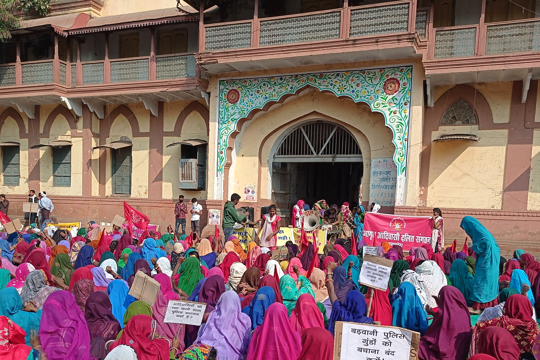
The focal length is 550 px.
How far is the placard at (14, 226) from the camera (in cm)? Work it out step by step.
Edge pixels: (5, 229), (20, 222)
Physical size ≈ 31.8 cm
Size in pixels = √((20 - 5)² + (229 - 222)²) = 17 px
Depth = focal length × physical size / size in pixels = 550 × 31.8 / 17 = 1028.8 cm
